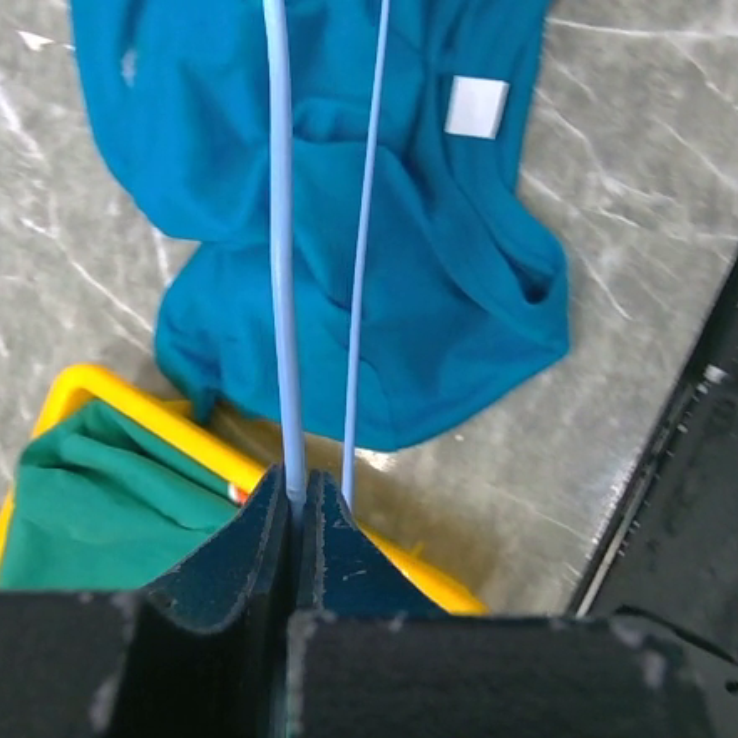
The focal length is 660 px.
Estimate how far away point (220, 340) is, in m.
0.34
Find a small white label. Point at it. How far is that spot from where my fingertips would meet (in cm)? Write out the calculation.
Where the fingertips would meet: at (306, 483), depth ~ 14.9 cm
Small white label: at (477, 99), depth ~ 30.5 cm
Forward = object depth - fingertip depth = 30.5 - 14.9 = 15.6 cm
Right of the fingertips ~ 7.4 cm
Down from the fingertips ~ -16.1 cm
Total distance = sqrt(forward**2 + right**2 + down**2) = sqrt(15.6**2 + 7.4**2 + (-16.1)**2) = 23.6 cm
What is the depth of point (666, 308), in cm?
30.3
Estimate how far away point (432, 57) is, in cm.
31.9
